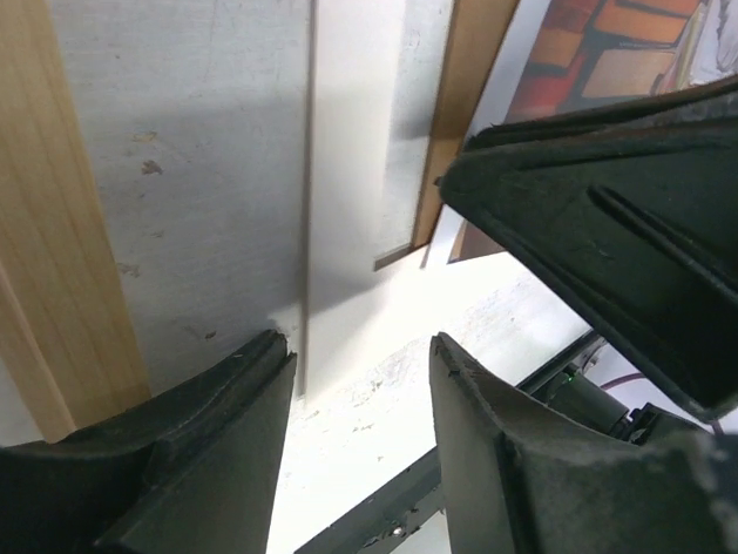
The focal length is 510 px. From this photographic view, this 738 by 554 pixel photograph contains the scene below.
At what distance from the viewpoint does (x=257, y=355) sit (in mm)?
118

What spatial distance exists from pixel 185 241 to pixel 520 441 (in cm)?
7.9

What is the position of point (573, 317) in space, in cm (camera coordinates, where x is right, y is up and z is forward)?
(15.5, -3.1, 38.3)

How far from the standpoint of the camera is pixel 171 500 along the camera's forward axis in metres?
0.065

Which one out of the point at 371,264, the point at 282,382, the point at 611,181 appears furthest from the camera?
the point at 371,264

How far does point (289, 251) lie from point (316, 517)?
0.561 ft

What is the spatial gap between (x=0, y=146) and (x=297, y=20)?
0.185 ft

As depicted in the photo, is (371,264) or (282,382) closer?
(282,382)

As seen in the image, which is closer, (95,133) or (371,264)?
(95,133)

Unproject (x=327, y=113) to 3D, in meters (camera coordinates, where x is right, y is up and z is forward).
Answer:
(-0.009, 0.038, 0.117)

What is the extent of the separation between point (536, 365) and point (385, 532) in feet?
0.541

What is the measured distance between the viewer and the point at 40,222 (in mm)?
86

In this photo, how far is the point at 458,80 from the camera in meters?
0.141

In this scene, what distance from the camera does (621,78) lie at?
210 millimetres

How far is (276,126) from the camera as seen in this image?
0.110 metres

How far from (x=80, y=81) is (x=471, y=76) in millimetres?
102

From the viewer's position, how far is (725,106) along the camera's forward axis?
100mm

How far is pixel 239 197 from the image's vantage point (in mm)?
113

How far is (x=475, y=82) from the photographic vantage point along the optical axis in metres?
0.147

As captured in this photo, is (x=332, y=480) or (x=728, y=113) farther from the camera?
(x=332, y=480)

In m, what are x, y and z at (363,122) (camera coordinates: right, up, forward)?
(-0.001, 0.038, 0.126)

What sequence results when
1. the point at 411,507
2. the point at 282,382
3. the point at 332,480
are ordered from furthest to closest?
1. the point at 411,507
2. the point at 332,480
3. the point at 282,382

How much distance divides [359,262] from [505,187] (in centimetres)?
5.4
